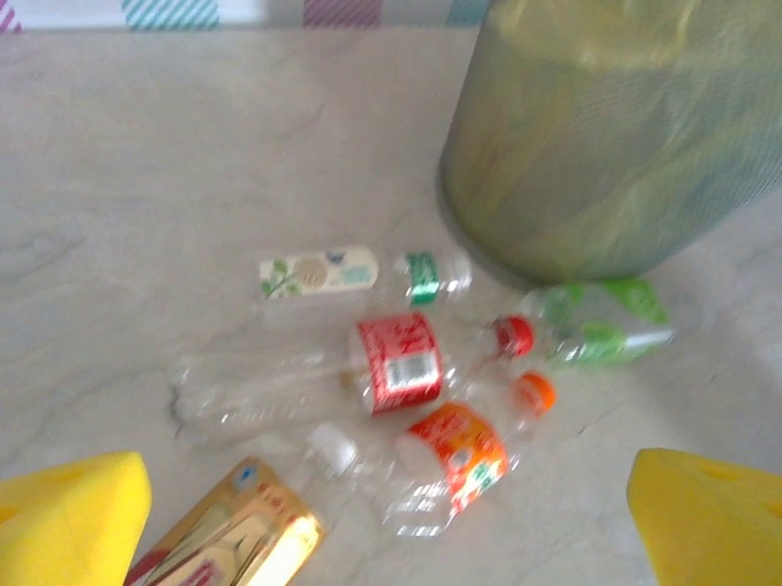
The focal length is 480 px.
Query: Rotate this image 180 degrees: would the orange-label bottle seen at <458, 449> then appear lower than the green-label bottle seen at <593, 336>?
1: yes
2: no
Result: 2
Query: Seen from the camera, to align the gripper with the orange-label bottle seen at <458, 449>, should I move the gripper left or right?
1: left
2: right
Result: 2
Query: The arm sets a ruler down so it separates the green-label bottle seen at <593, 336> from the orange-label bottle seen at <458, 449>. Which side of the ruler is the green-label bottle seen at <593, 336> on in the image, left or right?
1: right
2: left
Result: 1
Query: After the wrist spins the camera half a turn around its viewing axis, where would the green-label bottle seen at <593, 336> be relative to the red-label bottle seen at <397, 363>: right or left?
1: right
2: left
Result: 2
